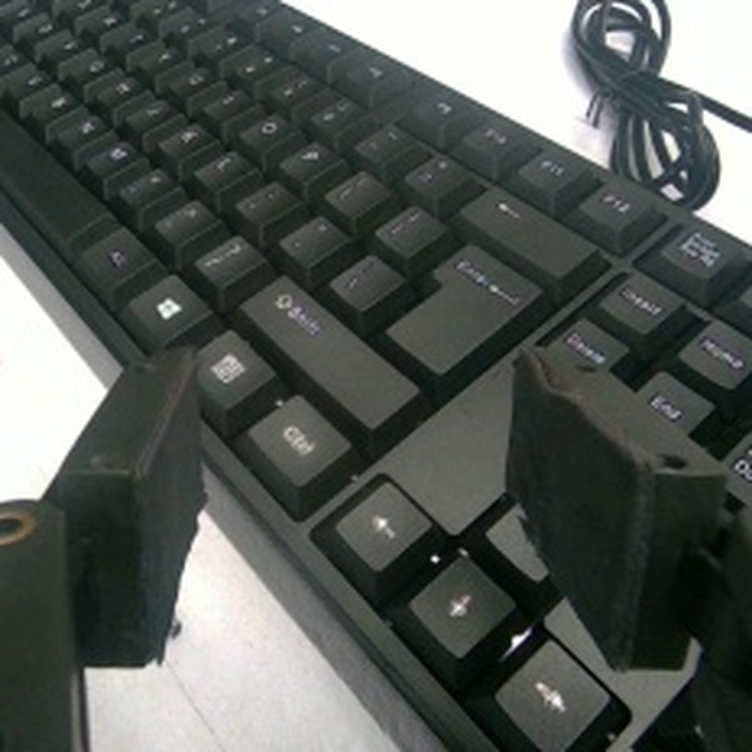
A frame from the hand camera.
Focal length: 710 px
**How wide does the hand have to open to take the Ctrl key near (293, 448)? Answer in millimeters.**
21 mm

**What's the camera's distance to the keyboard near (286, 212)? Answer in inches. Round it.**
7 in

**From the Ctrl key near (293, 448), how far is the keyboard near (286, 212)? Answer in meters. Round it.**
0.07 m

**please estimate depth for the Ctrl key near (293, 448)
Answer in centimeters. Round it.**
14 cm

